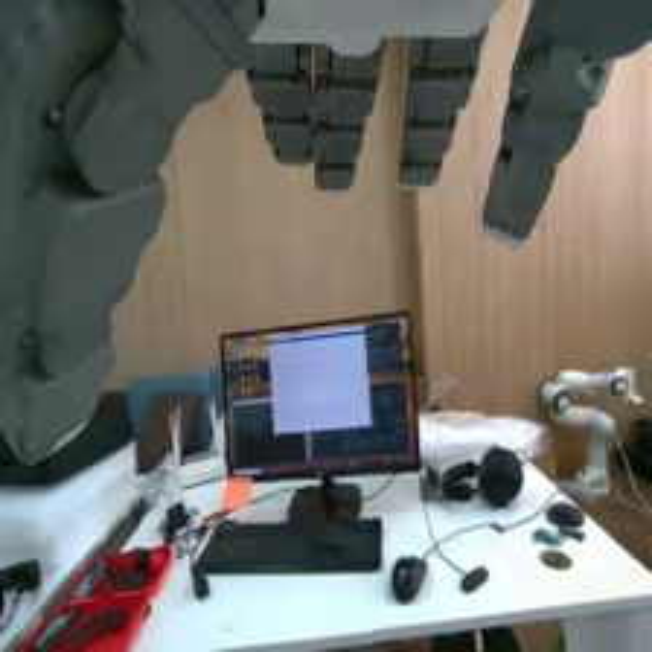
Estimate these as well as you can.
Depth of the black-framed monitor @ <321, 394> from the viewer?
A. 109 centimetres B. 192 centimetres C. 62 centimetres
A
Say which is more distant from the camera: the black keyboard @ <292, 545> or the point at <173, 353>.
A. the point at <173, 353> B. the black keyboard @ <292, 545>
A
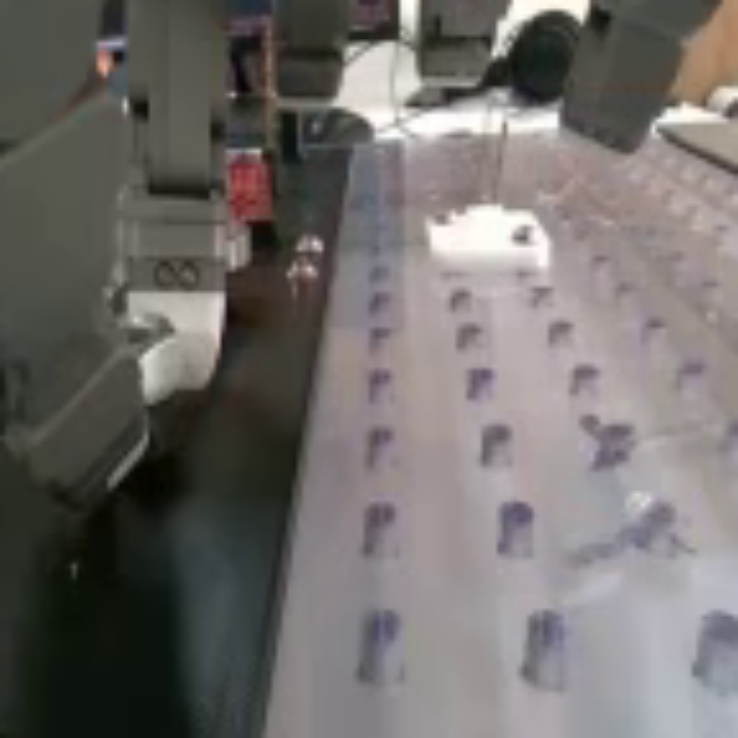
Depth of the black strip @ <146, 627> from the viewer?
A. 10 centimetres B. 20 centimetres
A
Say which is more distant from the camera: the point at <248, 417> or the point at <540, 540>.
A. the point at <540, 540> B. the point at <248, 417>
B
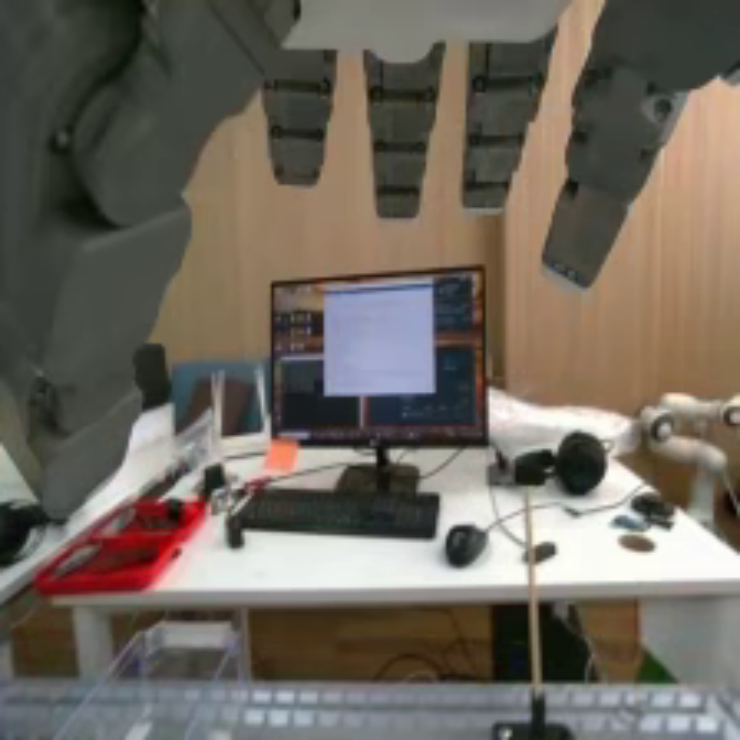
Depth of the point at <450, 94> from the viewer?
A. 1030 centimetres B. 520 centimetres C. 262 centimetres
C
Say which is more distant from the camera: the monitor @ <374, 355> or the white desk @ <332, 569>.
A. the white desk B. the monitor
B
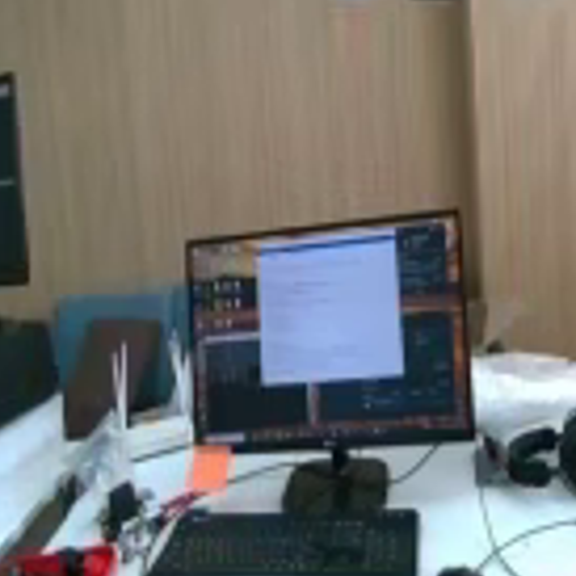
Depth of the point at <405, 317> from the viewer?
A. 152 centimetres B. 106 centimetres
B
Say which is more distant from the camera: the point at <94, 342> or the keyboard @ <279, 548>.
A. the point at <94, 342> B. the keyboard @ <279, 548>
A
